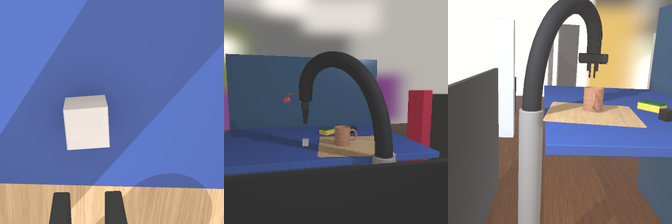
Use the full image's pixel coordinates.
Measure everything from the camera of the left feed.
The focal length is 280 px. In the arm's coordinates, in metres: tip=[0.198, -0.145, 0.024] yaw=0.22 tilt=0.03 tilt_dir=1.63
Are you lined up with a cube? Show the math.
Cube: pixel (86, 122)
Where the gripper would land: (85, 132)
Error right in the image: about 0.001 m
Error up in the image: about 0.007 m
Image right, in the arm's axes = (cos(yaw), sin(yaw)) = (cos(0.22), sin(0.22)) = (0.976, 0.218)
Image up, in the arm's axes = (-sin(yaw), cos(yaw)) = (-0.218, 0.976)
Move = error right * image right + error up * image up = 0.001 * (0.976, 0.218) + 0.007 * (-0.218, 0.976) = (-0.001, 0.007) m
New position = tip + move = (0.198, -0.145) + (-0.001, 0.007) = (0.197, -0.138) m
Length of the move = sqrt((-0.001)^2 + 0.007^2) = 0.007 m
Lined up (within 0.02 m)? 0.007 < 0.02, so yes
